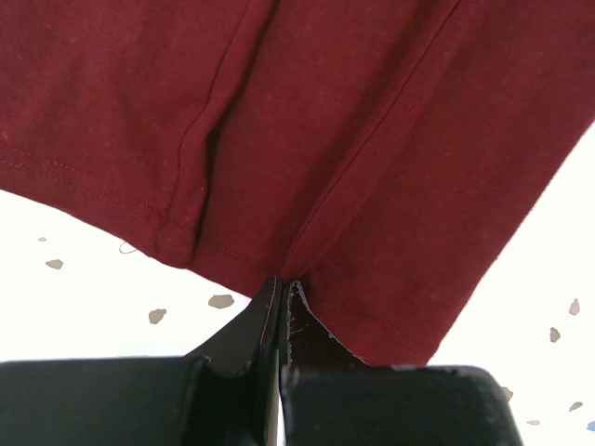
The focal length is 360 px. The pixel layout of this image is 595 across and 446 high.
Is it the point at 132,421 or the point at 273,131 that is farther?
the point at 273,131

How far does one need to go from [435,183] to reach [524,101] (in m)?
0.05

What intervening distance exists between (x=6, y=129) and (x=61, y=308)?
0.10 meters

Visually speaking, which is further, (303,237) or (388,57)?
(303,237)

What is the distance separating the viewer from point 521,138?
14.6 centimetres

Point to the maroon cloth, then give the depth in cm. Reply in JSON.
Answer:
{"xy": [353, 139], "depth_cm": 15.5}

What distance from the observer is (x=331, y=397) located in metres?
0.03

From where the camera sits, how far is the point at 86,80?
0.510ft

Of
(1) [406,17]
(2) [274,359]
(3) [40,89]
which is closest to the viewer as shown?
(2) [274,359]

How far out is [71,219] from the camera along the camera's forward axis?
0.18 m

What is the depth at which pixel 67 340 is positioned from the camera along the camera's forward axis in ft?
0.67

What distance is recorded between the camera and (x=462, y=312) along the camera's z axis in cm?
17.4

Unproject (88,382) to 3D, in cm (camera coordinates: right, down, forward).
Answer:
(-1.9, 1.4, 3.2)

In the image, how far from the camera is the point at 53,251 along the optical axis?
0.613ft

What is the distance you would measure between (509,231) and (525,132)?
0.04 metres

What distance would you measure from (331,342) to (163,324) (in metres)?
0.14

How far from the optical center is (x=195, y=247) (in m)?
0.17

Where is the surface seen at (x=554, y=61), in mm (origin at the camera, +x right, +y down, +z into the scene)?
(96, -63, 137)
